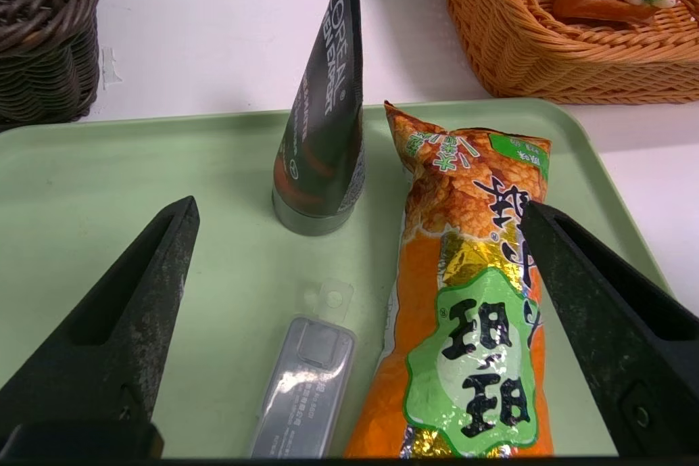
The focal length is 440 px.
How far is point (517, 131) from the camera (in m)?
0.311
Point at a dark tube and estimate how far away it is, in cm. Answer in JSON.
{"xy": [322, 114], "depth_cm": 15.6}
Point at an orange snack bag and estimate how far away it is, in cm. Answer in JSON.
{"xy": [467, 303], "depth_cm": 17.9}
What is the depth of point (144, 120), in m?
0.257
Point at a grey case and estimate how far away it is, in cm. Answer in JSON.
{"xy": [305, 391], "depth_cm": 19.8}
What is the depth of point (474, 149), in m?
0.220
